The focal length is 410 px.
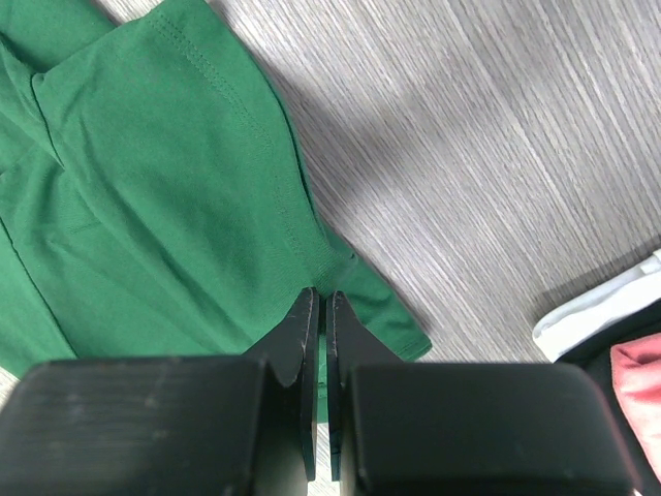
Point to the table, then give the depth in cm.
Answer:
(516, 186), 21.7 cm

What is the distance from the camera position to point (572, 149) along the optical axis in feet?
0.681

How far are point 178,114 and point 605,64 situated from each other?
21.1 centimetres

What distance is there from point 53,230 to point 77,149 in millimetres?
67

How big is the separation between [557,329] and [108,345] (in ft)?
0.944

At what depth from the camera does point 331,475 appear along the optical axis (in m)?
0.077

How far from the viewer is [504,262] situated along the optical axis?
0.775ft

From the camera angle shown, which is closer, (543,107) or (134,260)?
(543,107)

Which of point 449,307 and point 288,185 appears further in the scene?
point 449,307

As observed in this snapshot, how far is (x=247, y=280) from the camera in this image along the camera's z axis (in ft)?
0.737

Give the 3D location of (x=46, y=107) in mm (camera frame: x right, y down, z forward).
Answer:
(-147, -72, 206)

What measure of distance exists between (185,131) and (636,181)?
0.239m

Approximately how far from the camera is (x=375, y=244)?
23.8 cm

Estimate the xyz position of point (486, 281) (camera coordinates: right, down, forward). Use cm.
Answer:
(9.3, 2.0, 24.2)

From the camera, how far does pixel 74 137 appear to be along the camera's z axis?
20.8cm

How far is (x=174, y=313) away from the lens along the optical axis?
0.871ft

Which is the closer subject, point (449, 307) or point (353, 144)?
point (353, 144)

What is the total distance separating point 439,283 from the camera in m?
0.245
